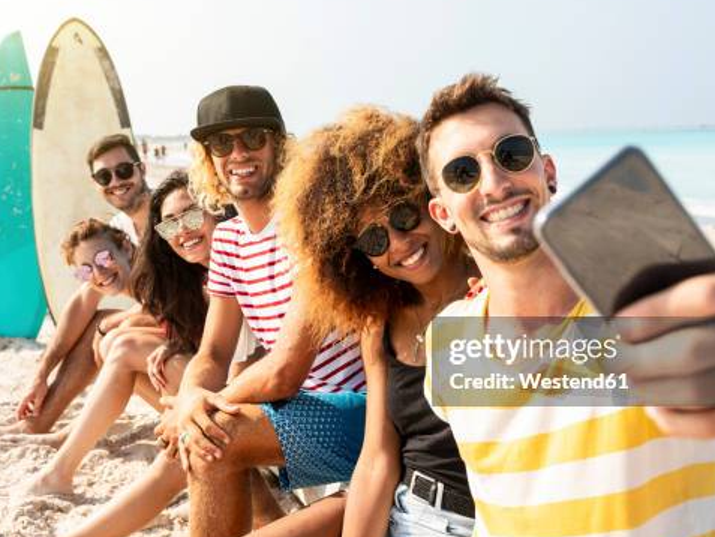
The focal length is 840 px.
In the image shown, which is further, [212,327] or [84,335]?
[84,335]

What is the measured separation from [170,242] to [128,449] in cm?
92

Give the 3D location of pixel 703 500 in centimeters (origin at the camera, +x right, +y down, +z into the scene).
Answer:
(54, 36, 131)

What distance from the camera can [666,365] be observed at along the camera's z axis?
0.88 metres

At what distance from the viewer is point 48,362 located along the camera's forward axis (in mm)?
3819

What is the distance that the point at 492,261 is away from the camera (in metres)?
1.50

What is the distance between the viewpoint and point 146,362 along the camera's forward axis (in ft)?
10.1

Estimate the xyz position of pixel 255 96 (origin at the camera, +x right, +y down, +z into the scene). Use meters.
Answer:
(-0.35, -0.59, 2.89)

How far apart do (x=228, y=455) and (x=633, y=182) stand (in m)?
1.51

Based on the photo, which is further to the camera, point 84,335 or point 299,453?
point 84,335

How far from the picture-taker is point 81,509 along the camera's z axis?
9.46 ft

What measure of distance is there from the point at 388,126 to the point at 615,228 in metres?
1.23

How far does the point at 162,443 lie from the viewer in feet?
7.91

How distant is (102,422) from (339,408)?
119 cm

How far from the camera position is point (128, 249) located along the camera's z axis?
391cm

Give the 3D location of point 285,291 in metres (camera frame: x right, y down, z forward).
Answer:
(-0.22, 0.07, 2.61)

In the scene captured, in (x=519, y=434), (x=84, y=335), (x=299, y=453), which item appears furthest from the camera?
(x=84, y=335)

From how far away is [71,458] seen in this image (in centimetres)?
302

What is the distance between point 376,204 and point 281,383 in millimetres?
570

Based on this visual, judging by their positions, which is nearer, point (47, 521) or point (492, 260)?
point (492, 260)

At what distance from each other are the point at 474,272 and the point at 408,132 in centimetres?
37

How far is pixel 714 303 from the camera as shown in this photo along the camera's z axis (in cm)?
86

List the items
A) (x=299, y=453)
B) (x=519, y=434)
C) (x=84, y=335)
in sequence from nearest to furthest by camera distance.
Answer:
(x=519, y=434) → (x=299, y=453) → (x=84, y=335)
